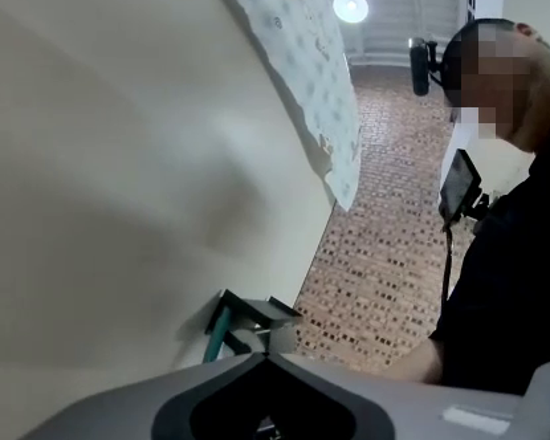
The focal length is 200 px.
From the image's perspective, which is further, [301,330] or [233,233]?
[301,330]

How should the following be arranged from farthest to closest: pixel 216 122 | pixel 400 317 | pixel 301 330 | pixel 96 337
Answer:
pixel 301 330 → pixel 400 317 → pixel 216 122 → pixel 96 337

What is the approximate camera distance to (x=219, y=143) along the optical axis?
0.874 feet

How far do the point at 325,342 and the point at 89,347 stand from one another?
7.034ft

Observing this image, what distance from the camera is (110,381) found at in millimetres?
163

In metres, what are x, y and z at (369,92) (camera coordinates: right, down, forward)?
(1.533, -2.148, 2.972)

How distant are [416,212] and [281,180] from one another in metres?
2.234

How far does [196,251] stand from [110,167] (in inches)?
6.00

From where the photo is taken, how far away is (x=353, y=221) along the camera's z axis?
88.50 inches

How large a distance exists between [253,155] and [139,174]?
18.6 cm

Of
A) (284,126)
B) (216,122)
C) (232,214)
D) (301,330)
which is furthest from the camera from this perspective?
(301,330)

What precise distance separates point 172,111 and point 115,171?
0.091 m

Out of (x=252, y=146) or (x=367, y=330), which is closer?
(x=252, y=146)

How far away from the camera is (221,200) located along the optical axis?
0.290m

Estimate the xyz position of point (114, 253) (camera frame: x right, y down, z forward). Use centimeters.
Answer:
(-16.8, 3.0, 17.3)

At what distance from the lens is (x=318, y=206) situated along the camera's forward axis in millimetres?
614

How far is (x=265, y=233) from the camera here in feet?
1.324

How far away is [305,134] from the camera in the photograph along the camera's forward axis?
1.488ft

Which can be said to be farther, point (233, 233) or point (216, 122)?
point (233, 233)

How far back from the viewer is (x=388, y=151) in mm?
2429

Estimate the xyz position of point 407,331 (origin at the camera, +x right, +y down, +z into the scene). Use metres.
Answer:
(1.323, 1.043, 1.567)

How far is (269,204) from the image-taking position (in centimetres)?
39.4

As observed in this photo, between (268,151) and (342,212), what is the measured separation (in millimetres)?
2145
